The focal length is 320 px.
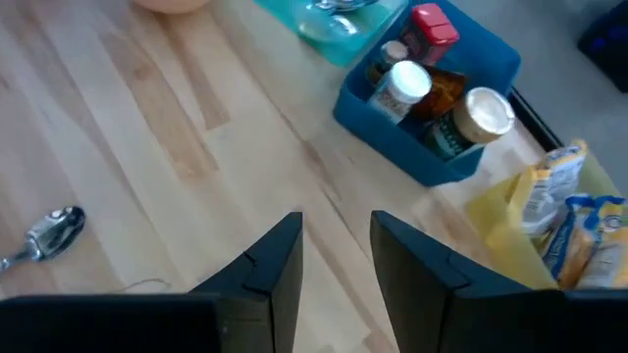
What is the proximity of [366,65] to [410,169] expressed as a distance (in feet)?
0.488

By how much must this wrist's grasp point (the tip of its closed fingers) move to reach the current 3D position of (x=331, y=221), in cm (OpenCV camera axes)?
(1.0, 3.5, 26.2)

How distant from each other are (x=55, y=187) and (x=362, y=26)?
0.431 m

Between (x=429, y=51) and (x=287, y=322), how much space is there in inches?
16.78

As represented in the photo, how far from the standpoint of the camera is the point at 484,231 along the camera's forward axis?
41.0cm

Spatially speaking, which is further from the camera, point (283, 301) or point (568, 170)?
point (568, 170)

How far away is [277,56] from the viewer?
1.427ft

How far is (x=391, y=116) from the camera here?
35.9 centimetres

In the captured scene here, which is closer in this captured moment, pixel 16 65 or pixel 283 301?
pixel 283 301

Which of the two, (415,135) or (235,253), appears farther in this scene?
(415,135)

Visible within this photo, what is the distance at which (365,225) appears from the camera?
1.248ft

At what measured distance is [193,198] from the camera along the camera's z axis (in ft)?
1.114

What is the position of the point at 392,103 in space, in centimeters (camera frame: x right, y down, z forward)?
(8.5, -7.7, 34.6)

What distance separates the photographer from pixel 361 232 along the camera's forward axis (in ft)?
1.232

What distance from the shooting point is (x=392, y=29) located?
16.95 inches

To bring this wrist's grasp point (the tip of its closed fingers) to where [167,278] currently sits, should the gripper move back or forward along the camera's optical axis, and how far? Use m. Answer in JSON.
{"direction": "forward", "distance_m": 0.197}

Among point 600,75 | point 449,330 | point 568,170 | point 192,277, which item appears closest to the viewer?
point 449,330

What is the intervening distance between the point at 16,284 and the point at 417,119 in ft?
1.509

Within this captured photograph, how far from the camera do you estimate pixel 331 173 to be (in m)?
0.393

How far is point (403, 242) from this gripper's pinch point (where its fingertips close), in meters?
0.032

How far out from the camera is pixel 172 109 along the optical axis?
1.209ft

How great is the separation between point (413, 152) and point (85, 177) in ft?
1.159

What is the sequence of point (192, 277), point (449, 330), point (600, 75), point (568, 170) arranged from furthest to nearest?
point (600, 75)
point (568, 170)
point (192, 277)
point (449, 330)

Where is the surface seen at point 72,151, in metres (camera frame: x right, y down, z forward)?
(-0.247, -0.024, 0.324)

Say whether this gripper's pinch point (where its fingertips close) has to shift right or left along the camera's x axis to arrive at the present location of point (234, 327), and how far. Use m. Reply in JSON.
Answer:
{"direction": "left", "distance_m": 0.021}

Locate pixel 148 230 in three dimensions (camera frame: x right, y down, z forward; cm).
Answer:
(-16.5, 5.6, 31.7)

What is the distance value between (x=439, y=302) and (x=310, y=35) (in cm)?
44.3
